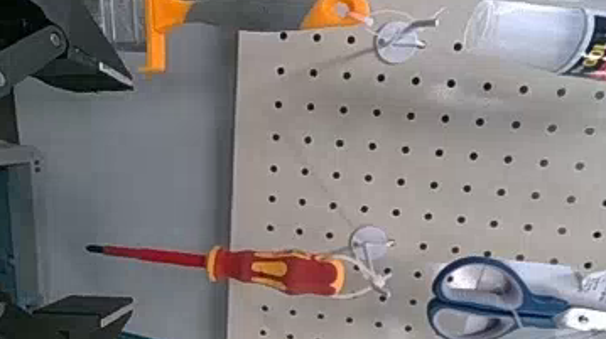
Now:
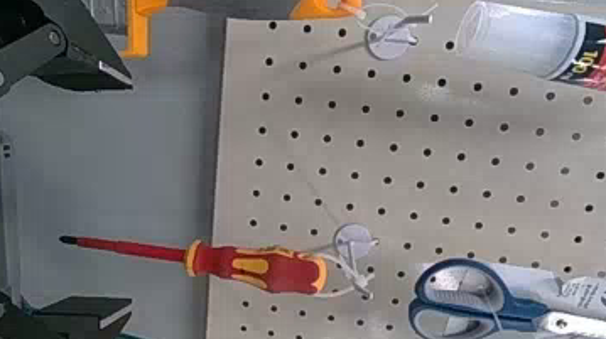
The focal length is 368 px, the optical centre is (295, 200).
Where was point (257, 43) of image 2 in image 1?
[268, 53]
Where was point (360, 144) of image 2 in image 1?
[372, 147]
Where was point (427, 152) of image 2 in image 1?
[439, 153]
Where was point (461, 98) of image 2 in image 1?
[471, 98]
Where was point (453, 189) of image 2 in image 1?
[466, 189]
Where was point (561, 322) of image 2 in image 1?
[582, 318]
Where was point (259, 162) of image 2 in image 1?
[273, 169]
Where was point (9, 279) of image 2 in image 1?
[40, 287]
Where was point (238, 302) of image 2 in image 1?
[258, 307]
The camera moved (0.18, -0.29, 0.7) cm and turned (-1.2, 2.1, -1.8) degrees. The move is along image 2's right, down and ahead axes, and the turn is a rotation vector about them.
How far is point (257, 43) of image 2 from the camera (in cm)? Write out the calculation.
Match in image 1: (268, 53)
Lens distortion: small
Without the rotation = (268, 53) rotated by (1.2, -2.1, 1.8) degrees = (259, 43)
Shift in x = 259 - 257 = 2 px, too small to triangulate
Depth by eye: about 30.9 cm
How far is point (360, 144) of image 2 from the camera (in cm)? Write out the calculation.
Match in image 1: (372, 147)
Lens distortion: small
Without the rotation = (372, 147) rotated by (1.2, -2.1, 1.8) degrees = (360, 142)
Shift in y = 142 - 144 = -2 px, too small to triangulate
Depth by eye: about 32.2 cm
